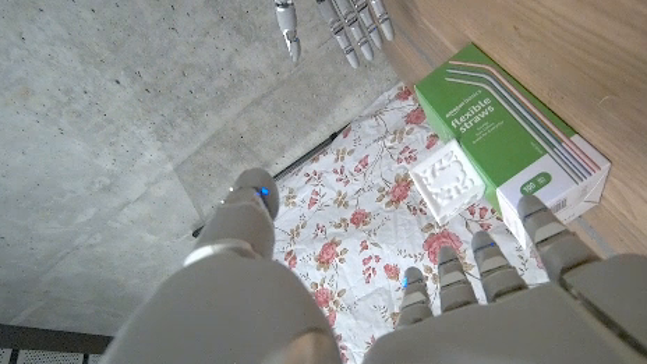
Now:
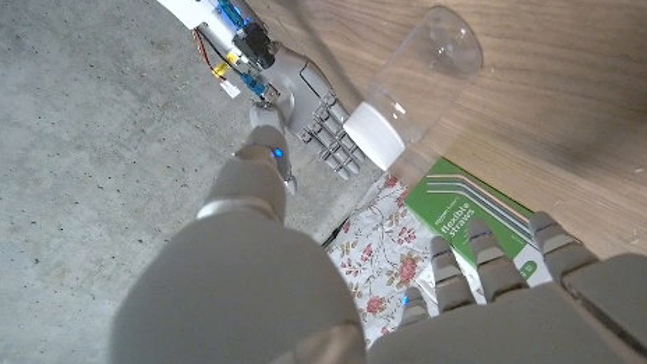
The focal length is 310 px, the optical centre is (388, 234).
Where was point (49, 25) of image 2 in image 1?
out of view
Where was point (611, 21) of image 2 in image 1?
out of view
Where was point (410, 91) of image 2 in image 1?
out of view
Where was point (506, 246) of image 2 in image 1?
[522, 156]
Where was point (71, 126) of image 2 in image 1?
out of view
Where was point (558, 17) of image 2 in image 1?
out of view
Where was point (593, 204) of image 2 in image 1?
out of view
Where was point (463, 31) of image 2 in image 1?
out of view
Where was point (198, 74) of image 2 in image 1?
out of view
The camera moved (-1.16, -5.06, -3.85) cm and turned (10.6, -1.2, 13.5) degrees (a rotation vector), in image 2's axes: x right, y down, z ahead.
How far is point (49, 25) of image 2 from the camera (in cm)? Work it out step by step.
In image 1: out of view, so can't triangulate
Estimated depth ≈ 55.0 cm
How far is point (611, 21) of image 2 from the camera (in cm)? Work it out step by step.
In image 1: out of view, so can't triangulate
Estimated depth ≈ 11.2 cm
